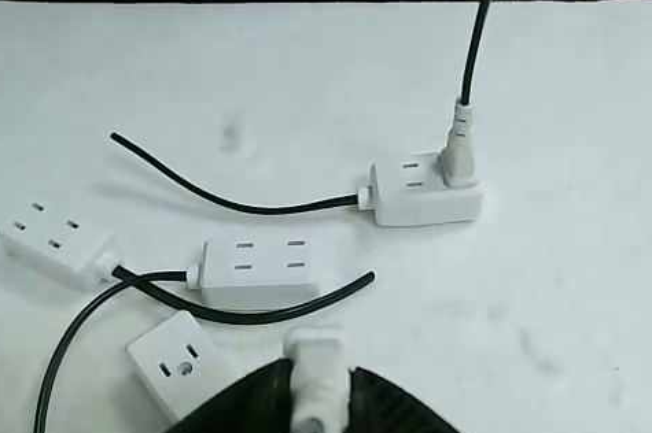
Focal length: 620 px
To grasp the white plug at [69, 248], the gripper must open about 2.8cm.
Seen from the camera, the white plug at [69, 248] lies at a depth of 27.5cm.
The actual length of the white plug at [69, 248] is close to 5.2cm.
